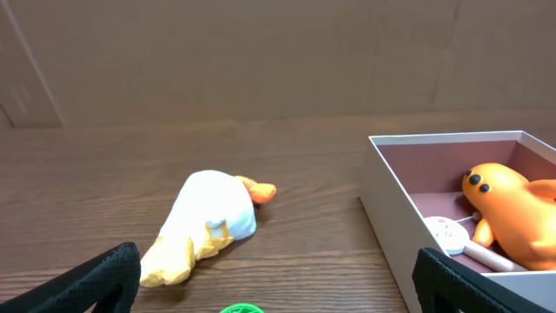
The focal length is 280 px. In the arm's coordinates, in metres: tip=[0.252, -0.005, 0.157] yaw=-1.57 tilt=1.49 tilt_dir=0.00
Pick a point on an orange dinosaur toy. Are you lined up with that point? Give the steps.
Orange dinosaur toy: pixel (514, 203)
Where the gripper would land if it went straight down: below the image
Gap right in the image ≈ 0.237 m
Gap up in the image ≈ 0.154 m
Image right, in the arm's axes = (cos(yaw), sin(yaw)) = (cos(-1.57), sin(-1.57)) = (0.001, -1.000)
Image up, in the arm's axes = (-sin(yaw), cos(yaw)) = (1.000, 0.001)
Move = gap right × image right + gap up × image up = 0.237 × (0.001, -1.000) + 0.154 × (1.000, 0.001) = (0.154, -0.237) m
Target = tip + move = (0.252, -0.005) + (0.154, -0.237) = (0.406, -0.242) m
Distance to move = √(0.154² + (-0.237)²) = 0.283 m
Lined up (within 0.02 m)? 0.283 ≥ 0.02, so no
